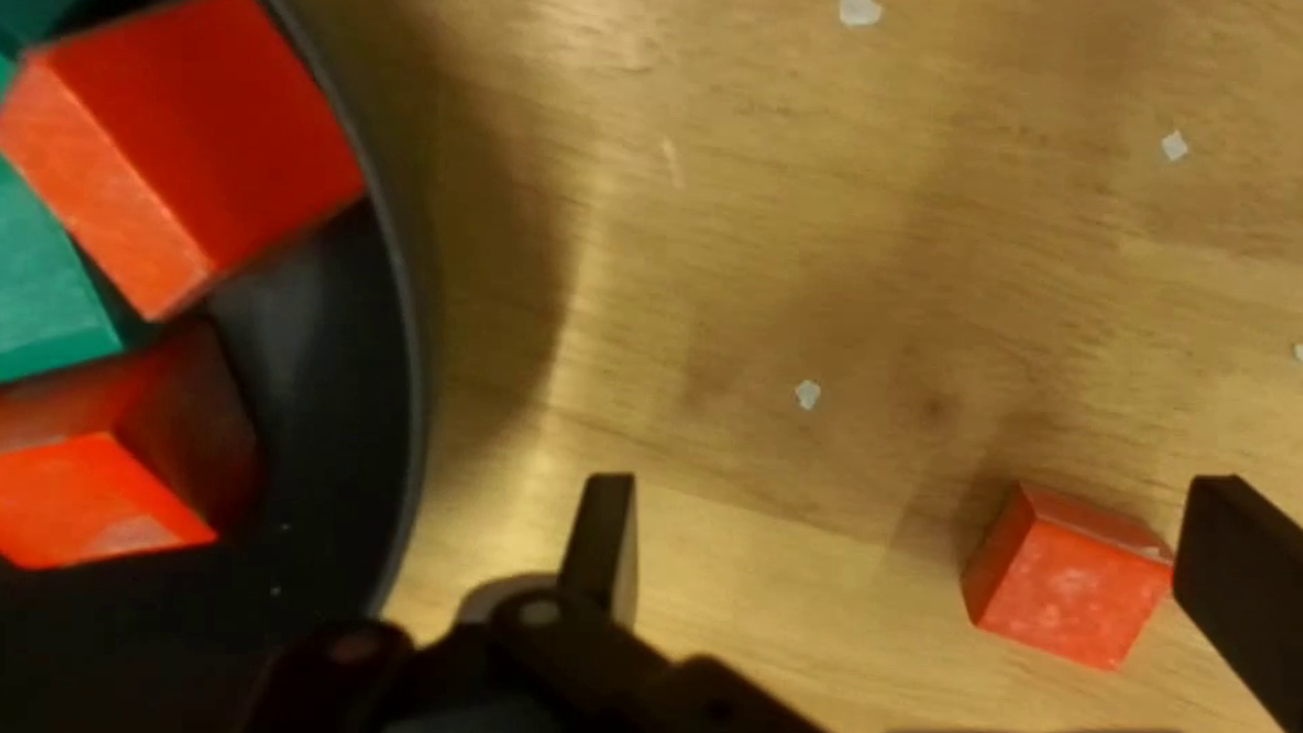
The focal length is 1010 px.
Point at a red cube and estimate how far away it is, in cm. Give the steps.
Position in the image: (1072, 580)
Endpoints: (979, 545), (1154, 609)
Apparent span = √((1154 − 979)² + (609 − 545)²) = 186 px
True span ≈ 3.5 cm
Depth = focal length × true span / apparent span = 1010 × 3.5 / 186 = 19.0 cm
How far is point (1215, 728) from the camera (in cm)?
23.1
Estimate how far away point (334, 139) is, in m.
0.166
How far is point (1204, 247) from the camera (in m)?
0.189
